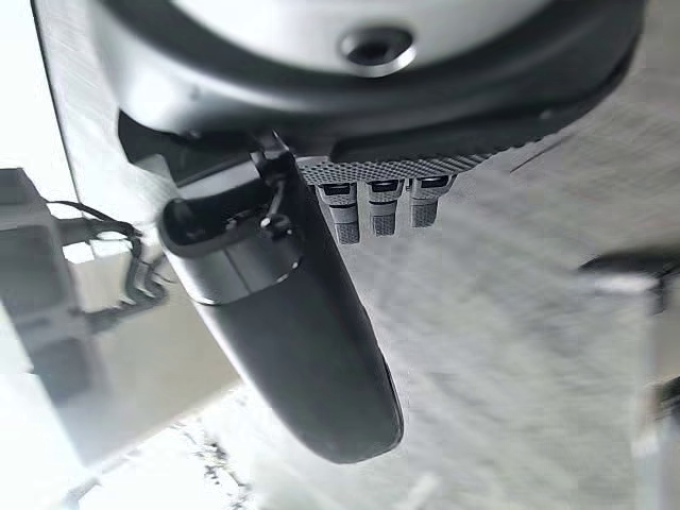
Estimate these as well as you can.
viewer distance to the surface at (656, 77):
41.0 centimeters.
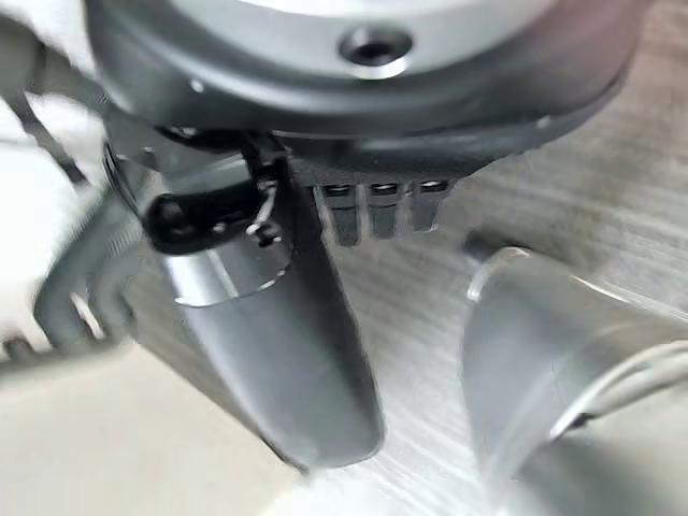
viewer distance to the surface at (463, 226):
57.7 centimeters.
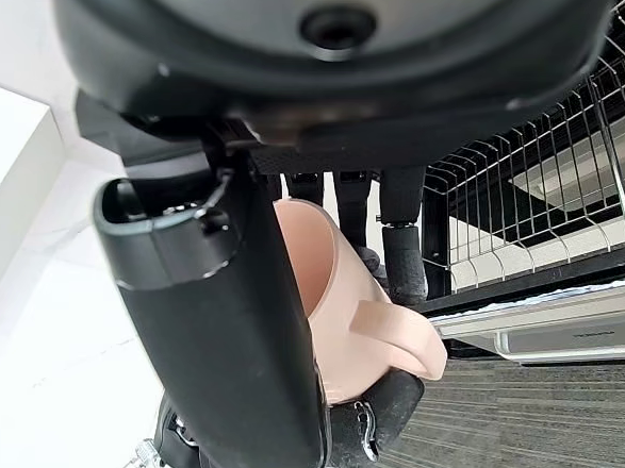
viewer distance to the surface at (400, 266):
14.8 centimeters.
